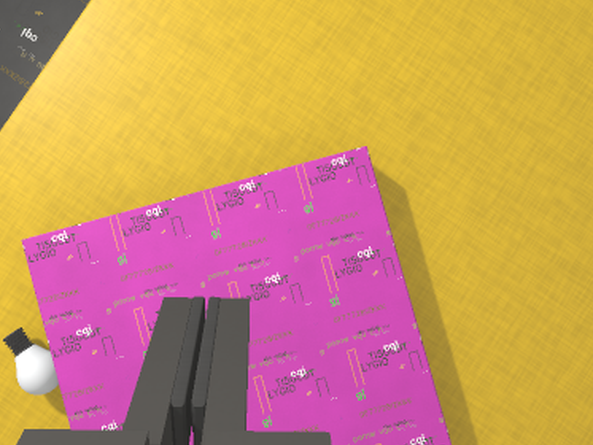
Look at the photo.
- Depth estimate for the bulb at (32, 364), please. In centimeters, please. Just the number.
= 26.7
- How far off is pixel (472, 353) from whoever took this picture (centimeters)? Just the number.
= 31.0
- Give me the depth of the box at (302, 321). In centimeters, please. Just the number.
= 27.4
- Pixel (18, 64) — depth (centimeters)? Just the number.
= 102.5
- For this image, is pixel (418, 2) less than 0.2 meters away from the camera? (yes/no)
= no
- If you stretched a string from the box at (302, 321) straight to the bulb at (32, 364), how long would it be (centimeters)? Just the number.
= 14.4
